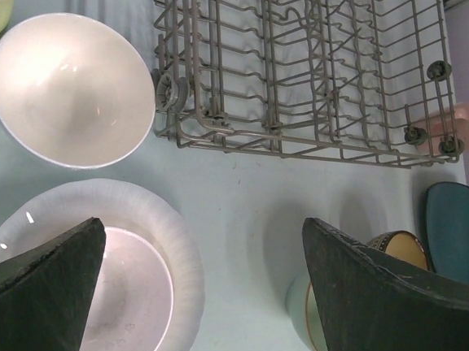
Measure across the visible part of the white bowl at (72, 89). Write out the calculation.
Physical size ≈ 11.5 cm
Edge pixels: (34, 153), (109, 27)
Size in the image = √((109 − 34)² + (153 − 27)²) = 147 px
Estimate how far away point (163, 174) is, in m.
0.349
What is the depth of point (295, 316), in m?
0.372
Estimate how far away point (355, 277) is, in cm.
9.5
